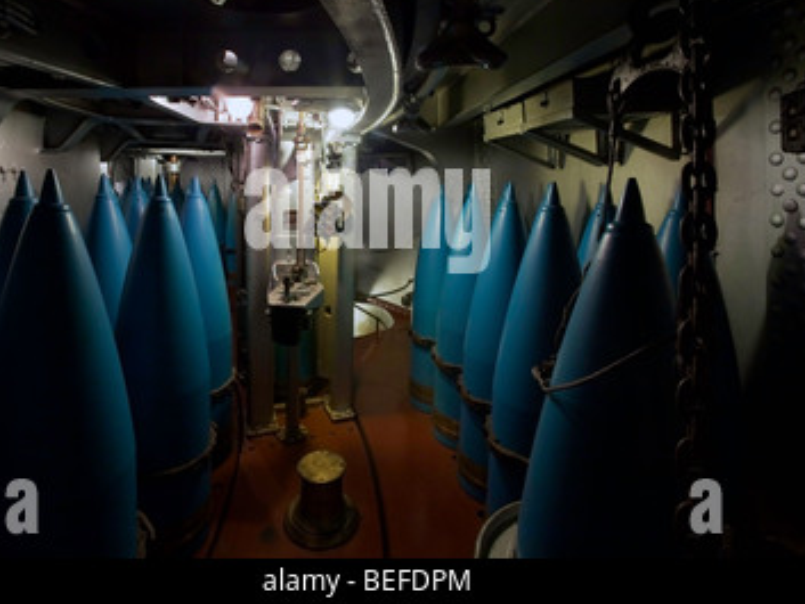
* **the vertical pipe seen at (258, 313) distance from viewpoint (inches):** 138.8
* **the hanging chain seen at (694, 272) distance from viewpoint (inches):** 47.8
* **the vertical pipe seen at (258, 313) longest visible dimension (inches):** 86.0
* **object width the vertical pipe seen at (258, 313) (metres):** 0.133
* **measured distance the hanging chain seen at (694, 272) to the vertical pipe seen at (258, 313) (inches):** 112.4
